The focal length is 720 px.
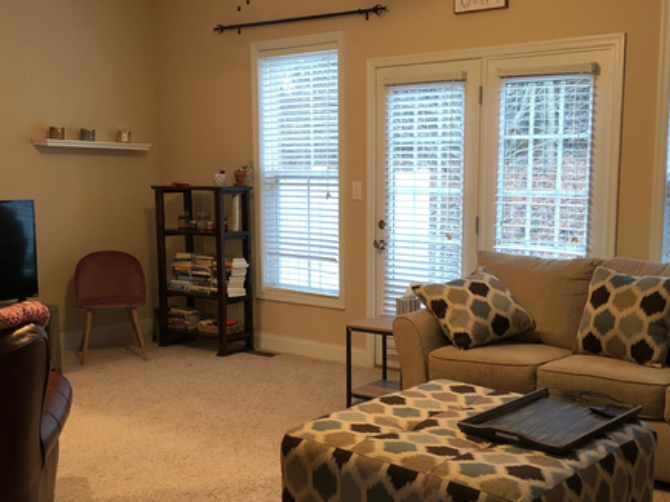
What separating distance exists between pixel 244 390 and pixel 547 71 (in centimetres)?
265

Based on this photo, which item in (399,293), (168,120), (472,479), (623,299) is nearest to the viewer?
(472,479)

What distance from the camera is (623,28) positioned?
3806 millimetres

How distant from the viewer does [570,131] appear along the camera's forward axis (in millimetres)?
4026

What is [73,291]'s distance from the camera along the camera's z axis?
5702 millimetres

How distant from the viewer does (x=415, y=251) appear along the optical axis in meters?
4.75

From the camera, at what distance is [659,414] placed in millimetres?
2878

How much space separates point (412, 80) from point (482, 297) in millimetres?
1692

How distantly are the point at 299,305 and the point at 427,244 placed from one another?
123 cm

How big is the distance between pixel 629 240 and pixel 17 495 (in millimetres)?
3172

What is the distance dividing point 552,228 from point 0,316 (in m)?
3.06

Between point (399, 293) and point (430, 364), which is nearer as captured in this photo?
point (430, 364)

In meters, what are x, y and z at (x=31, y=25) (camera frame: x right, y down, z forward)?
(-2.17, -1.62, 5.35)

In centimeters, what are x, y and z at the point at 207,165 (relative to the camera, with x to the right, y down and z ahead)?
(-102, -69, 588)

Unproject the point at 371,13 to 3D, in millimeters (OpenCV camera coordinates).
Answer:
(251, -1594, 4797)

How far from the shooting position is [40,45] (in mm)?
5411

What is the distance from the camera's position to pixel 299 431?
95.1 inches

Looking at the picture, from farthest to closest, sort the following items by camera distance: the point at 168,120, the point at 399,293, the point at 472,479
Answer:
the point at 168,120
the point at 399,293
the point at 472,479

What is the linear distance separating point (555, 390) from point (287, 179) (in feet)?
10.1

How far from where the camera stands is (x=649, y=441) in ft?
7.95

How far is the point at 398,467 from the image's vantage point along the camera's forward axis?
2.12 meters

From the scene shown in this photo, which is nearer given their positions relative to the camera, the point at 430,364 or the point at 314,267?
the point at 430,364

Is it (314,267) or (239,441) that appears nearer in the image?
(239,441)
